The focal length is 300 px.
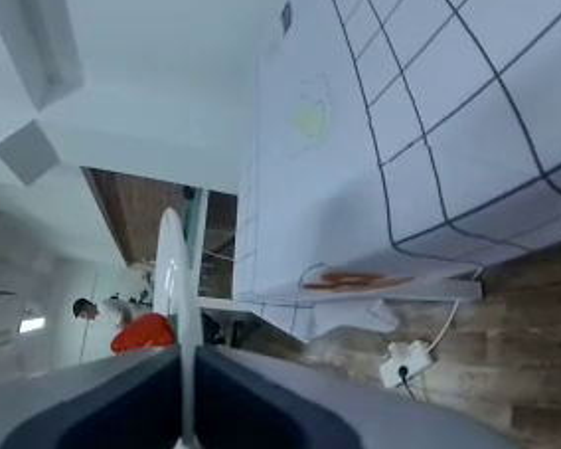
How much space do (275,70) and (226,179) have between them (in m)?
0.831

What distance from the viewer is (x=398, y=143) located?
0.783ft

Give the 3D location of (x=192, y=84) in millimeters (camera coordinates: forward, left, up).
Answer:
(968, 298, 508)

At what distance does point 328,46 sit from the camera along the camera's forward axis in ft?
1.173

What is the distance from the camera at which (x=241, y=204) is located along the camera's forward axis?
2.029 feet

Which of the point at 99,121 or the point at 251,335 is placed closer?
the point at 99,121

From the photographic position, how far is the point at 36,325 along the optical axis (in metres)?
4.076

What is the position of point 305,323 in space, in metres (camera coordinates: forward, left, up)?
(0.612, -0.054, -0.200)

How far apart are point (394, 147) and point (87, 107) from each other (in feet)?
3.589

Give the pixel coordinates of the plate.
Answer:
(170, 254)

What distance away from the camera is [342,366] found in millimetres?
1382

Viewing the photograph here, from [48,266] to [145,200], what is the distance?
3.893 metres

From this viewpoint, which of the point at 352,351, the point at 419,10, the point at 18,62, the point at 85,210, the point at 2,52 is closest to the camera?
the point at 419,10

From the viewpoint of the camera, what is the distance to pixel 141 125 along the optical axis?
3.182 ft

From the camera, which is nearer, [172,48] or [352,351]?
[172,48]

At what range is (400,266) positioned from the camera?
269 mm

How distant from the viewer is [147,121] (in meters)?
0.982

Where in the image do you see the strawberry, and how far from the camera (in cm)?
(141,335), 14.0 cm

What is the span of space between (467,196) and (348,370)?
4.446ft
